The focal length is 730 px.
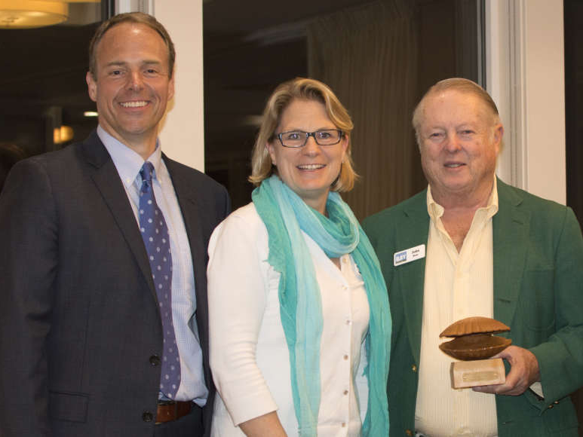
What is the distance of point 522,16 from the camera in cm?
416

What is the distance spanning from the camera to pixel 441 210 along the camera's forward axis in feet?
8.63

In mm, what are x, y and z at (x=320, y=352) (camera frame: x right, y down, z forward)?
(86, 393, 2136)

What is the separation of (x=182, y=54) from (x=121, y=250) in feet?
4.16

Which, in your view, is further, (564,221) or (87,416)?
(564,221)

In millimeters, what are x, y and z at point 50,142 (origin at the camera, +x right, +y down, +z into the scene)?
(-926, -294, 2798)

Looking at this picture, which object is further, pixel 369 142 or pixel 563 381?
pixel 369 142

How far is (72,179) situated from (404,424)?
53.8 inches

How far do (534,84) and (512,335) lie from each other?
2.20 meters

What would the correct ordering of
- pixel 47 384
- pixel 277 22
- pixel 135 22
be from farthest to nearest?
pixel 277 22
pixel 135 22
pixel 47 384

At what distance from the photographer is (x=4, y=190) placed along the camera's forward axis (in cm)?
202

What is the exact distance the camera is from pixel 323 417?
2.14 metres

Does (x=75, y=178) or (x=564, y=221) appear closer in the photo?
(x=75, y=178)

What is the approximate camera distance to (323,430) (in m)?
2.14

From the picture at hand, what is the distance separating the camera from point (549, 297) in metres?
2.47

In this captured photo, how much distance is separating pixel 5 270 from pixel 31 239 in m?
0.10

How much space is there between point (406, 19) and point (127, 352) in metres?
2.76

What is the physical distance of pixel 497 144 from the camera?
8.53 feet

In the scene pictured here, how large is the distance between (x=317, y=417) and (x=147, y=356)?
0.52m

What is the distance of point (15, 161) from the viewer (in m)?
2.70

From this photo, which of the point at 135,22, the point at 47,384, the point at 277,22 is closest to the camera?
the point at 47,384

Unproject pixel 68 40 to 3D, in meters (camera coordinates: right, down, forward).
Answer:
(-0.87, -0.69, 2.83)

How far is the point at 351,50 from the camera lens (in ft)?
12.6
